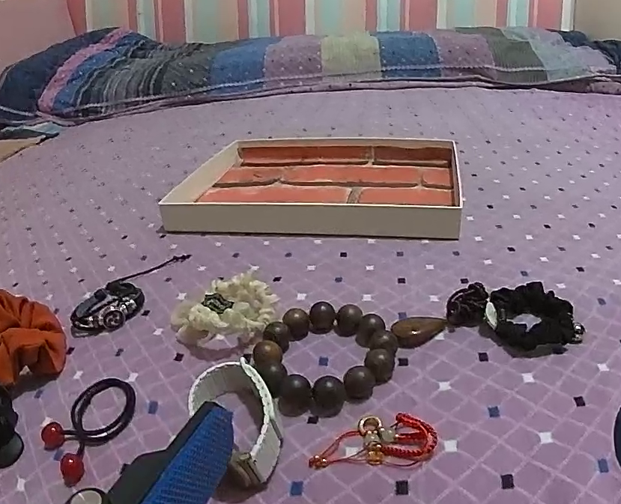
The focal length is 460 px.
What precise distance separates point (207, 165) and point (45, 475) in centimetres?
46.2

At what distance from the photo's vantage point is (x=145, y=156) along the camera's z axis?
2.745 ft

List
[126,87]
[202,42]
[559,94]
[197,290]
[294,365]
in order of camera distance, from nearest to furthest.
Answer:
[294,365] → [197,290] → [559,94] → [126,87] → [202,42]

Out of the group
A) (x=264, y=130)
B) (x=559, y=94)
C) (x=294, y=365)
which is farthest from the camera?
(x=559, y=94)

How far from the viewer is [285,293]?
381 millimetres

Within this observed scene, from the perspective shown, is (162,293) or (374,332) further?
(162,293)

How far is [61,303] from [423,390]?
345mm

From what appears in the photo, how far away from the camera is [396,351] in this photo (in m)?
0.297

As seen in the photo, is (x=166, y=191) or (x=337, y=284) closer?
(x=337, y=284)

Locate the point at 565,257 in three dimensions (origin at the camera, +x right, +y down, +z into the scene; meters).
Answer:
(0.234, 0.003, 0.383)

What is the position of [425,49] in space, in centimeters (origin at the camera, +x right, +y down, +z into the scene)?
(30.2, -58.7, 121.1)

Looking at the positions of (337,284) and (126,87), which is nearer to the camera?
(337,284)

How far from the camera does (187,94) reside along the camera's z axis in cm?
128.5

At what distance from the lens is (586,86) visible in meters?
1.145

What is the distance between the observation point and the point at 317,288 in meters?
0.383

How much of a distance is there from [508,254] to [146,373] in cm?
32.6

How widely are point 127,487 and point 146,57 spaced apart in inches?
70.76

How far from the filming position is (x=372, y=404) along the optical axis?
265 millimetres

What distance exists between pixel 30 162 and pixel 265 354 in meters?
1.003

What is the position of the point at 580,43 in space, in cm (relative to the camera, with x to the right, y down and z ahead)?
(92.4, -78.5, 134.4)

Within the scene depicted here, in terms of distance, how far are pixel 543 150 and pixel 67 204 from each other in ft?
2.525

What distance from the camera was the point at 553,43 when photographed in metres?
1.317

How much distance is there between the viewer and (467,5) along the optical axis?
162.6 cm
